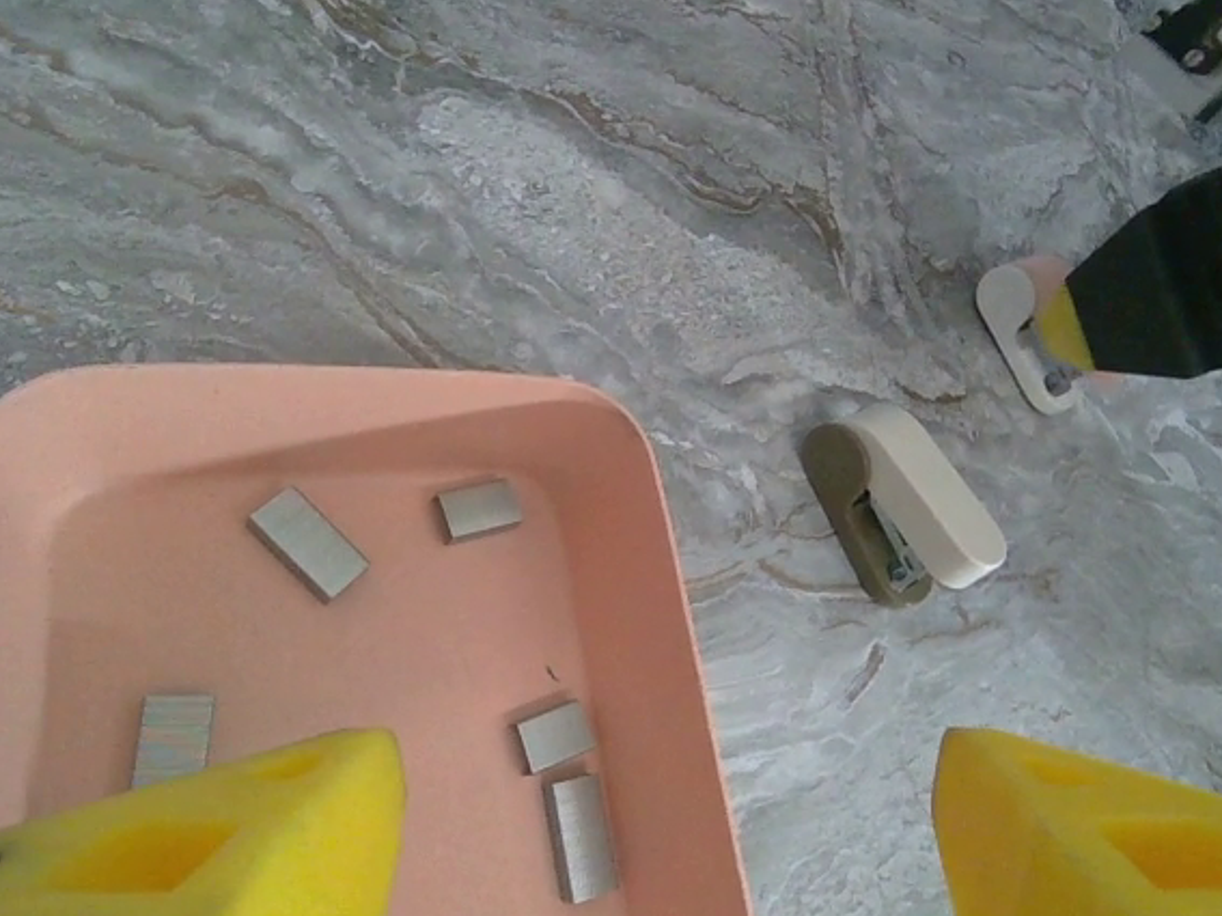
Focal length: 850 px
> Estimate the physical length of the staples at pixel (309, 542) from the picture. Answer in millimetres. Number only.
26
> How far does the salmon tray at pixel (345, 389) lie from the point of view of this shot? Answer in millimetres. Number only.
171
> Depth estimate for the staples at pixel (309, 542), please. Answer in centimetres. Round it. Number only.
19
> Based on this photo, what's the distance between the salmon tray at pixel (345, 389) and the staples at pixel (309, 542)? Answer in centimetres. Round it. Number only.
4
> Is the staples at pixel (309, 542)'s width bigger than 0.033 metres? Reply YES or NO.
NO
